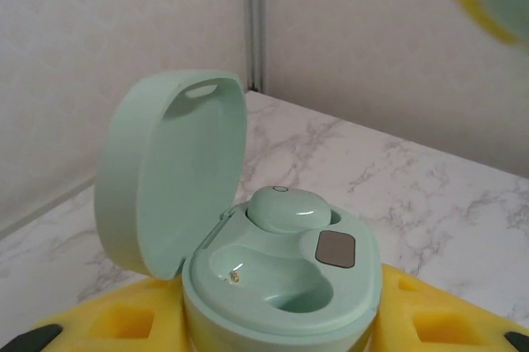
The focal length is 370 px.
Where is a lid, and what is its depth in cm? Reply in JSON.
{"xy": [173, 149], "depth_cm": 8.1}
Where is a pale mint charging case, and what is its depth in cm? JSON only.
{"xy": [282, 290], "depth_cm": 7.3}
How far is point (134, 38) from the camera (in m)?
0.594
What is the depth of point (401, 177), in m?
0.613
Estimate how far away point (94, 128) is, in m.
0.594
